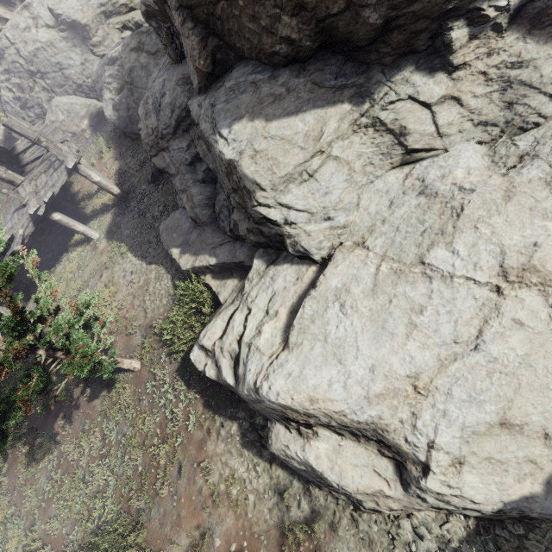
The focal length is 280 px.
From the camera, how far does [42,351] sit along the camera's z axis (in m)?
6.10

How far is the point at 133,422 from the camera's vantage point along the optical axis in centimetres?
745

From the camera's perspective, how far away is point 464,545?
3809 mm

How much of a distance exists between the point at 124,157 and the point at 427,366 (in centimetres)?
1663

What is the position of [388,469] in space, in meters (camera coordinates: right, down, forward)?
(1.65, 2.83, 4.04)

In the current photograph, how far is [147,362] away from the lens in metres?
8.10

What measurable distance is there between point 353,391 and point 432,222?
272 centimetres

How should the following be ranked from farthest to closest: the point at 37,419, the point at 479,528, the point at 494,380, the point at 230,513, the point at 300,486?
1. the point at 37,419
2. the point at 230,513
3. the point at 300,486
4. the point at 479,528
5. the point at 494,380

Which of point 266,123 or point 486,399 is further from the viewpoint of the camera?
point 266,123

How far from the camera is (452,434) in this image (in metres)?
3.48

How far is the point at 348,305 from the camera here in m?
4.12

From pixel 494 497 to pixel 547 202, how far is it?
3.83 metres

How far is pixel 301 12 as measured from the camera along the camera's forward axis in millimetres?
4090

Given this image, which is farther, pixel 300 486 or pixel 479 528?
pixel 300 486

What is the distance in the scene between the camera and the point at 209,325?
5.84m

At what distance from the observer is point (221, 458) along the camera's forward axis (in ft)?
19.5

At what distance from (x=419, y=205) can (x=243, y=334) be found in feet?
12.0

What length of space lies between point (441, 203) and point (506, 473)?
367cm

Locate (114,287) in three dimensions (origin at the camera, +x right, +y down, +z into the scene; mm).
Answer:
(-6033, 434, 10297)

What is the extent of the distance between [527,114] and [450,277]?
2.76 m

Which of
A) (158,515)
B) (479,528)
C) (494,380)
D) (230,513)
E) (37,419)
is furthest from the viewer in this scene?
(37,419)

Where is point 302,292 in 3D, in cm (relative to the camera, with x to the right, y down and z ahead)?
(46, 29, 483)

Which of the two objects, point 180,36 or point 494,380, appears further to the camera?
point 180,36
